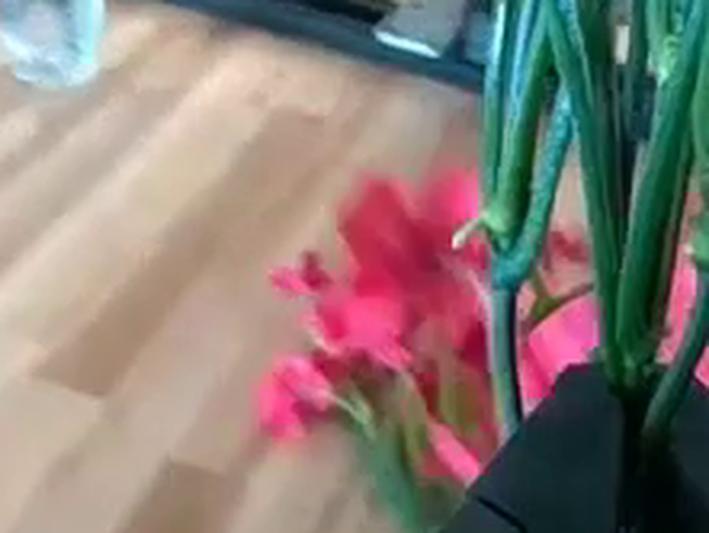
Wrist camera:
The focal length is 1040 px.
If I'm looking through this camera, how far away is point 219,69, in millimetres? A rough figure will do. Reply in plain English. From where the picture was taken, point 219,69 is about 787 mm away.
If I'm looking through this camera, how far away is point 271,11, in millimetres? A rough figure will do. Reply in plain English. From where the picture was taken, point 271,11 is about 840 mm away.
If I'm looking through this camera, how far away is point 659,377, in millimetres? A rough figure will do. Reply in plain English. From where the picture was taken, point 659,377 is about 96 mm away.
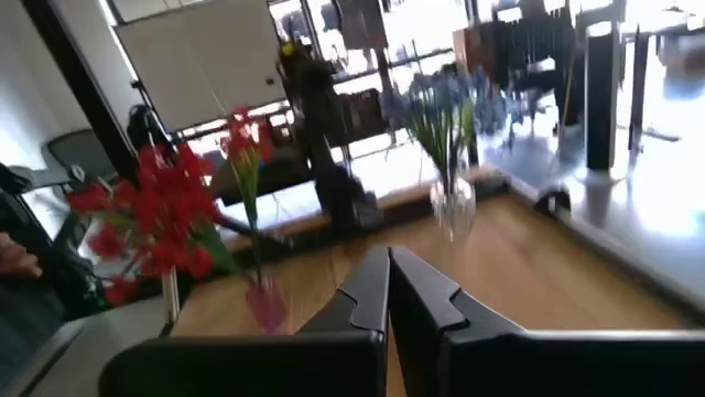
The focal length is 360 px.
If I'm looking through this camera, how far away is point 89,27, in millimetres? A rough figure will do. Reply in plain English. From where the picture was taken, point 89,27 is about 2946 mm away.
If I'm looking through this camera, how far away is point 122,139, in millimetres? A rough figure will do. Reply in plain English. From where the picture was taken, point 122,139 is about 637 mm away.
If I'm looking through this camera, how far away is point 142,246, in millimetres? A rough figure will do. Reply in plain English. From where the picture was taken, point 142,246 is about 368 mm away.
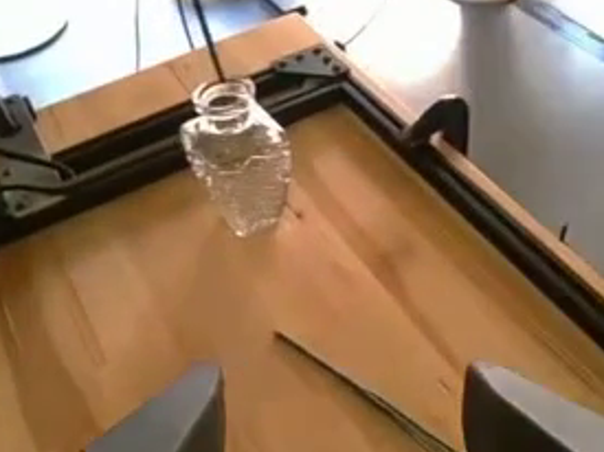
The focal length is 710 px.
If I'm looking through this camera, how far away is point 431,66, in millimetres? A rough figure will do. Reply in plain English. From where the picture was taken, point 431,66 is about 2312 mm away.
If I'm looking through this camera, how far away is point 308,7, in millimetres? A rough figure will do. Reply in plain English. From where the picture was taken, point 308,7 is about 2619 mm away.
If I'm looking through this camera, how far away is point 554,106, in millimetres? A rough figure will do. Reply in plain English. From where the picture was taken, point 554,106 is about 2117 mm away.
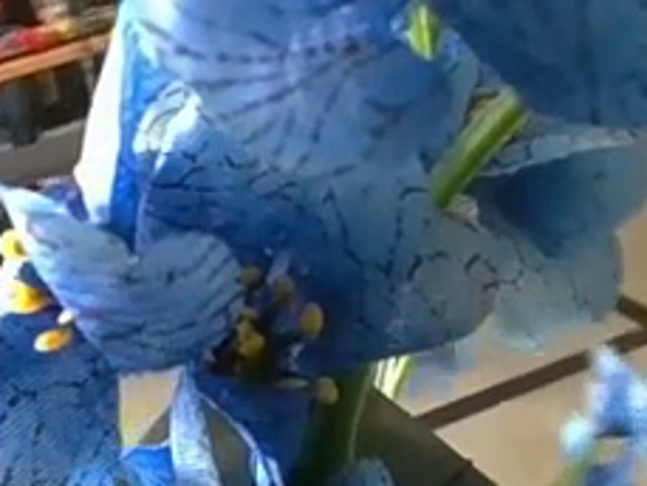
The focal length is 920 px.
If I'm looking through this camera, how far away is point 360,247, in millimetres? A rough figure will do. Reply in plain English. From where the picture was taken, point 360,247 is about 94 mm away.
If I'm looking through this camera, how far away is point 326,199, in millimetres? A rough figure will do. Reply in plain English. From where the picture was taken, point 326,199 is about 92 mm away.
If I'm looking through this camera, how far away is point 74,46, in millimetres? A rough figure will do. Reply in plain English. From where the picture was taken, point 74,46 is about 2797 mm away.
